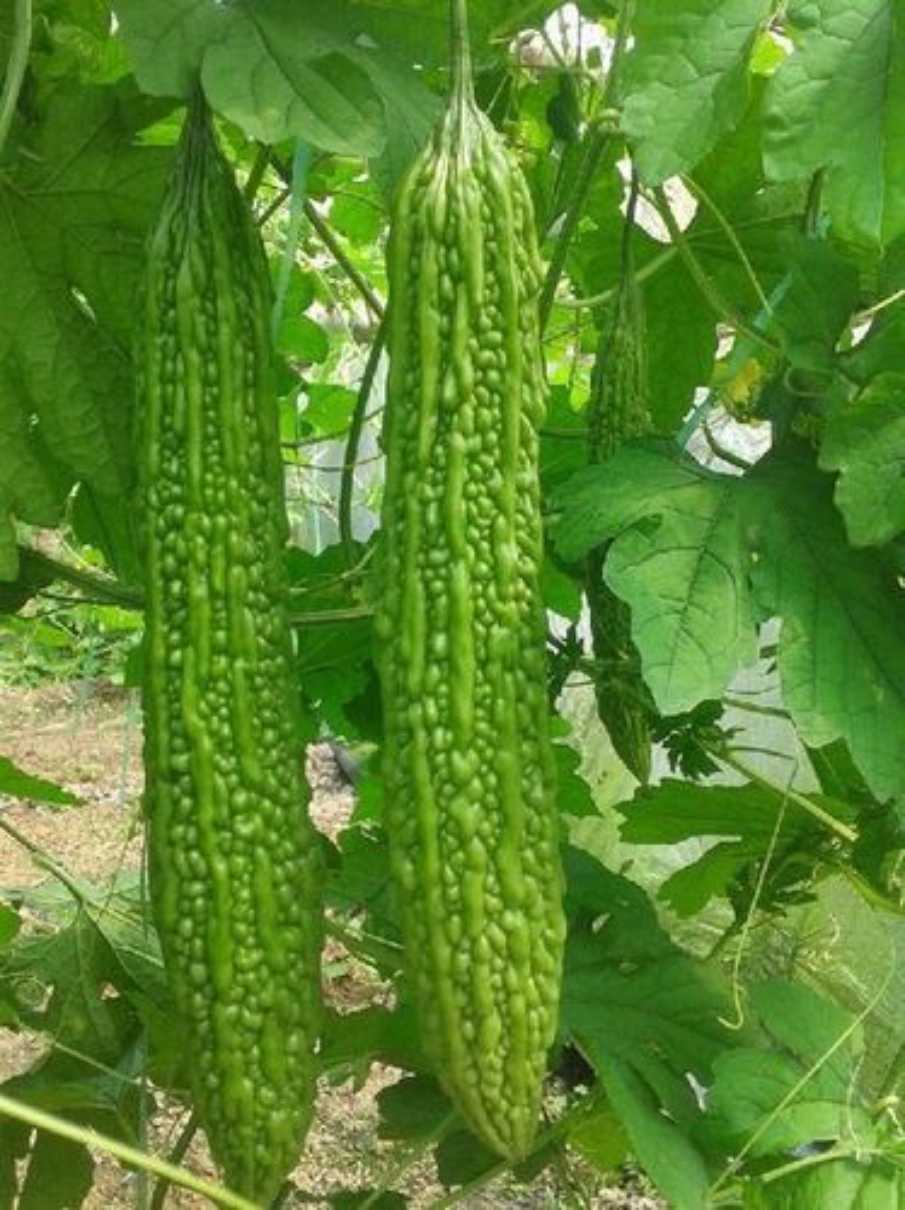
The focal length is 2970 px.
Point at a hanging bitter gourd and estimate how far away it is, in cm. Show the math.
Position in the image: (226, 678)
Edge pixels: (197, 107), (264, 1201)
Apparent size = √((264 − 197)² + (1201 − 107)²) = 1096 px
Physical size ≈ 32.0 cm
Distance = focal length × physical size ÷ apparent size = 2970 × 32.0 ÷ 1096 = 86.7 cm
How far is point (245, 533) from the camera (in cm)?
87.1
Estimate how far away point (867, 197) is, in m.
0.87
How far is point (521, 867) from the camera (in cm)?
86.4
